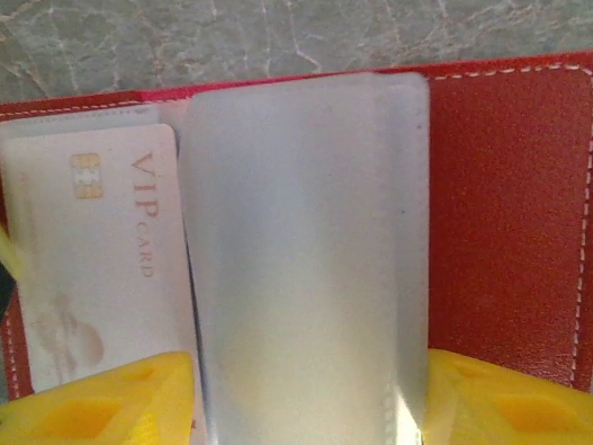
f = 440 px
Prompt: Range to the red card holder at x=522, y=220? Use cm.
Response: around 9.2 cm

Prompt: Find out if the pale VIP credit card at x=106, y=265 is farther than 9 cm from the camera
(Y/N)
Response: Y

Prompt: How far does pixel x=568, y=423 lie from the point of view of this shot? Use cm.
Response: around 6.5 cm

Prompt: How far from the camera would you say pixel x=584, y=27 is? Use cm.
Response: around 8.1 cm

